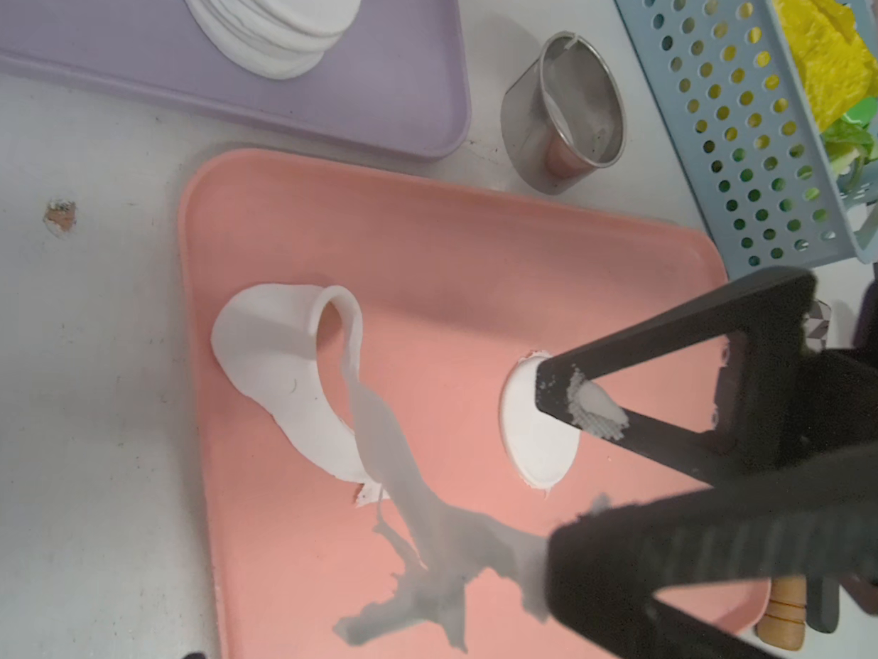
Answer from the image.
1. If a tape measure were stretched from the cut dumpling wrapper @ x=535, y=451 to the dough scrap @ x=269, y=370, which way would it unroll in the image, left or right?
left
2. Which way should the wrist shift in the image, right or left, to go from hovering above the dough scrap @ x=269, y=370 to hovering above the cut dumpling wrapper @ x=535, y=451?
right
